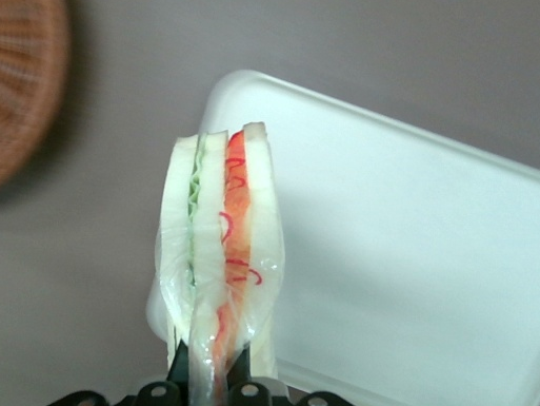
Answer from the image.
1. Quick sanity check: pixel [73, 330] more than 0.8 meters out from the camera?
no
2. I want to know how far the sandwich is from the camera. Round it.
0.15 meters
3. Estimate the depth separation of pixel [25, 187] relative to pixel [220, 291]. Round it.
0.25 meters
